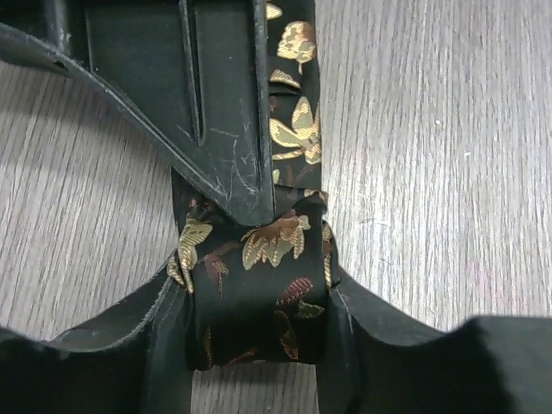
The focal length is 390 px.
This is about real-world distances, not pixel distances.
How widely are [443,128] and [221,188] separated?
0.108 meters

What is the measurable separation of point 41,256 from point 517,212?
19.6cm

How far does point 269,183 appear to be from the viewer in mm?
127

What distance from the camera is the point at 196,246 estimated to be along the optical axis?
0.120m

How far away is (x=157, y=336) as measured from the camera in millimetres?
80

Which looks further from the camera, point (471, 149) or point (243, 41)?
point (471, 149)

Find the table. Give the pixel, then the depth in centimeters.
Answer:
(444, 171), 17.0 centimeters

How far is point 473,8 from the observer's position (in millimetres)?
194

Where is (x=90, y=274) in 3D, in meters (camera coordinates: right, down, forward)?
(-0.073, 0.026, 0.151)

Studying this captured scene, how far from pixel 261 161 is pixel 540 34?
0.533 feet

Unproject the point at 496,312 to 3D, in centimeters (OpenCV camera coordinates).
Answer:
(8.7, 4.1, 15.5)

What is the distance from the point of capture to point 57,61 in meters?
0.116

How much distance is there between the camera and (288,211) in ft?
0.419

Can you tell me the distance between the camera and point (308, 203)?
13.0 centimetres

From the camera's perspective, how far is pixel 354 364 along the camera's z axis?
0.258 ft

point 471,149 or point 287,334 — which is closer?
point 287,334

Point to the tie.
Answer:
[296, 131]

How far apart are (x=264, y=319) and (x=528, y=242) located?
120 mm
